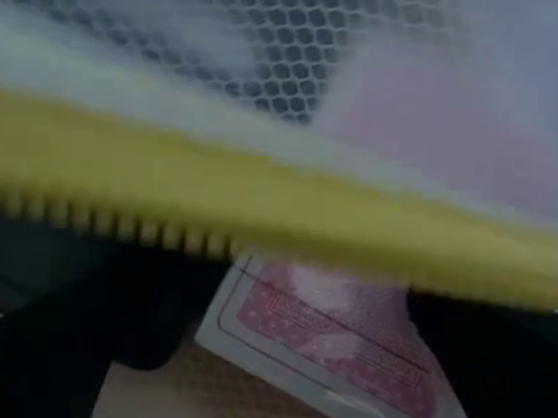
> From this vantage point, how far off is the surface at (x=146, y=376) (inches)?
Maybe 4.4 in.
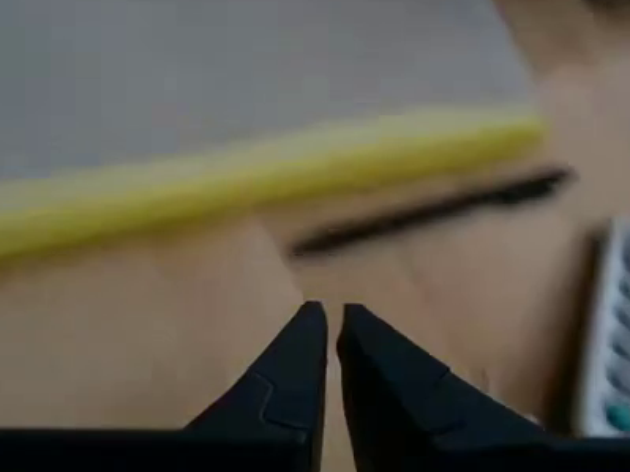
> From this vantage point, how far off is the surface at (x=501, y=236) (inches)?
Maybe 9.1 in.
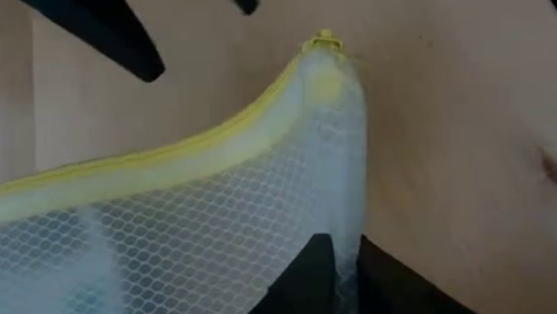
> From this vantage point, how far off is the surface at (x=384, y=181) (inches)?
Maybe 6.2 in.
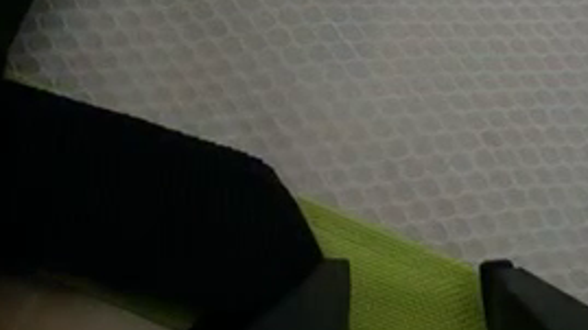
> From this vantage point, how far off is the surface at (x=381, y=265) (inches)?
Maybe 4.5 in.
